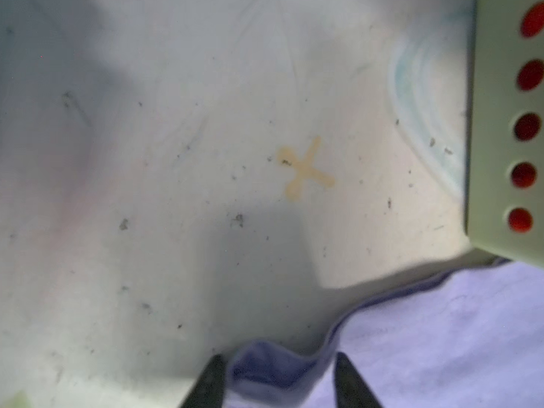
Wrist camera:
point (239, 340) distance from point (64, 15) (millimeters) = 115
range to point (64, 15) (millimeters) = 77
point (395, 131) depth (from camera) (millimeters) = 101
